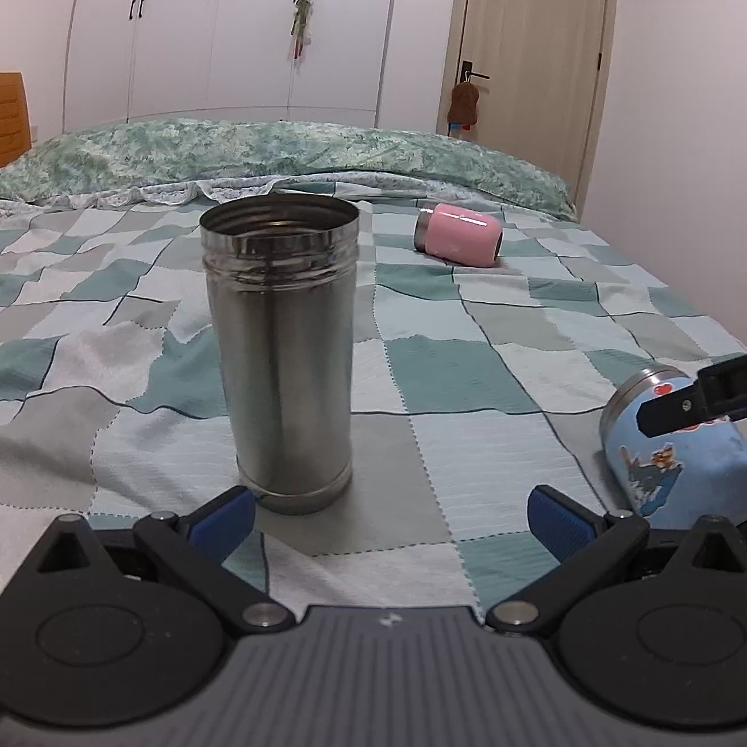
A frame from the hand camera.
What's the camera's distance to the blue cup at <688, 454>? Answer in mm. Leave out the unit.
181
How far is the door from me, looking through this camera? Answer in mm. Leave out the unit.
1767
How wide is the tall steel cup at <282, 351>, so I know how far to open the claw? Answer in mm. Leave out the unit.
55
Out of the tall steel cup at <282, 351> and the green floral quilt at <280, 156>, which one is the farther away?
green floral quilt
